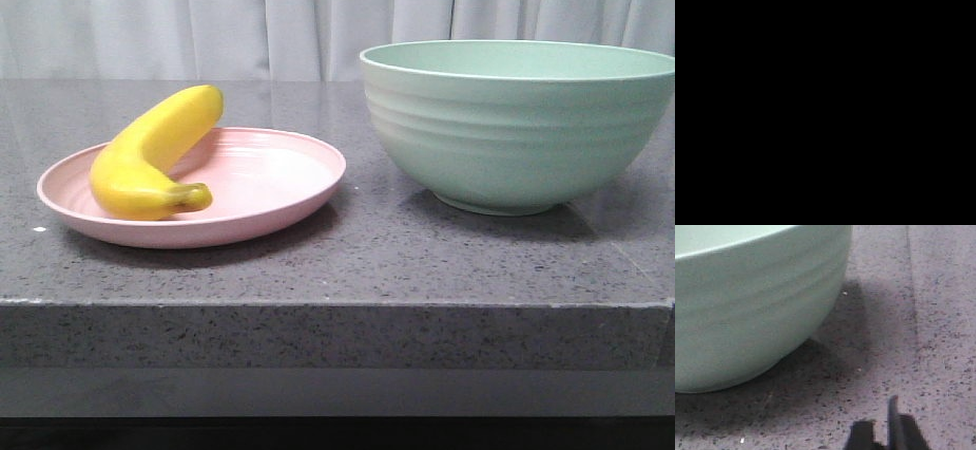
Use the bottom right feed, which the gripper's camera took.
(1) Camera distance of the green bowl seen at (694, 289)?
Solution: 21.8 centimeters.
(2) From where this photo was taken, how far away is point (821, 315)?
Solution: 28.0 centimeters.
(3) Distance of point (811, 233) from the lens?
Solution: 23.6 centimeters.
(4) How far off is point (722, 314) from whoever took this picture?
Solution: 23.1 centimeters.
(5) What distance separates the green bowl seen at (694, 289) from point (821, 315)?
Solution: 8.1 centimeters.
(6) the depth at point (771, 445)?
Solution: 25.2 centimeters.
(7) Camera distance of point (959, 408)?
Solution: 25.2 centimeters.
